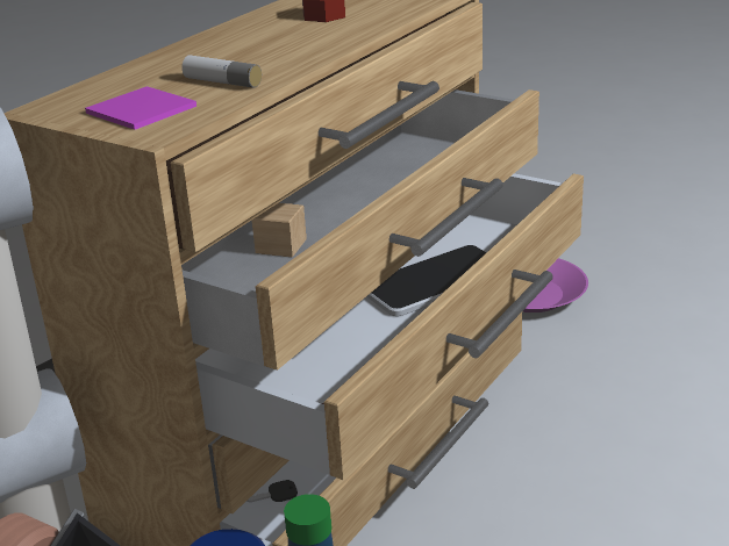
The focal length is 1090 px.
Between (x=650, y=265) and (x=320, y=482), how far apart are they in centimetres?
60.4

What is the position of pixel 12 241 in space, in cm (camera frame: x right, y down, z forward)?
(-51.1, -4.6, 159.8)

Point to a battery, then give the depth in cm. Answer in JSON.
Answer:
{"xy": [222, 71], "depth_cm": 85.9}

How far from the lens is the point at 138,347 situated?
33.74 inches

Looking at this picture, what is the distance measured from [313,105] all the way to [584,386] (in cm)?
50.8

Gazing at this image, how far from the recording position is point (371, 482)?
3.292 feet

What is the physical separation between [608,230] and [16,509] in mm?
942

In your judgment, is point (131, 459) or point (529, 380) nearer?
point (131, 459)

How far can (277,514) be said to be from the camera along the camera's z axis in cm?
103.1

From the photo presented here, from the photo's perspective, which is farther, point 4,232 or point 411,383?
point 411,383

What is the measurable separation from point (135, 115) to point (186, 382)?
206 millimetres

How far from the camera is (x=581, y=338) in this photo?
4.242 feet

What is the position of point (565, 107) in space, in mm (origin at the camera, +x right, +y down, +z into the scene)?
(365, -300, 1969)

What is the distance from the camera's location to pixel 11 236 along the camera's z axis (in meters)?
1.612

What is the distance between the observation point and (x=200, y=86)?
0.868 m

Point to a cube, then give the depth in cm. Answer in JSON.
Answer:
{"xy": [279, 230], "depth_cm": 94.3}

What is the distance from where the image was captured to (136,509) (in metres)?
0.963

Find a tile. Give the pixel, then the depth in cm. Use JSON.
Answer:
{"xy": [141, 107], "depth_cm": 81.9}

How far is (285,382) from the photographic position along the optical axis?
0.930 m

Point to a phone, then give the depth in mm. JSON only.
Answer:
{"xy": [423, 280], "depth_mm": 1057}

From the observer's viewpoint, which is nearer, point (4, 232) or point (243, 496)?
point (4, 232)
